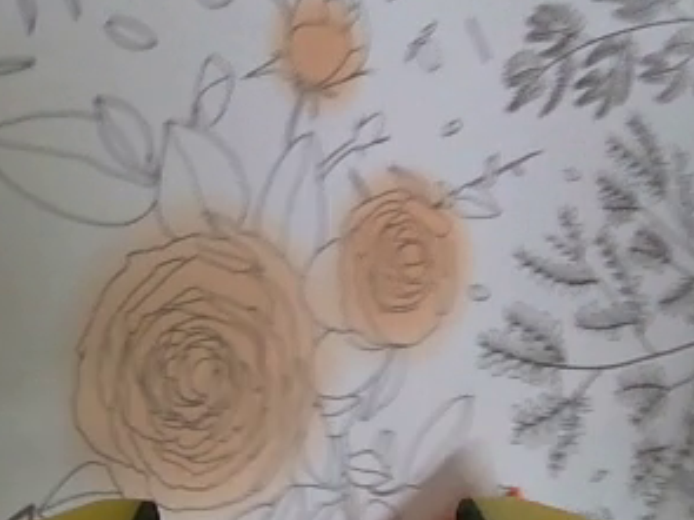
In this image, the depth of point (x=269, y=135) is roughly 14 centimeters.
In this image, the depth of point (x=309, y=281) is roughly 14 centimeters.
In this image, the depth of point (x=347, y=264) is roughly 15 centimeters.
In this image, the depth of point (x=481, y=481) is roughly 17 centimeters.
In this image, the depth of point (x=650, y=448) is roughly 20 centimeters.
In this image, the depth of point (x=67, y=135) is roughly 12 centimeters.
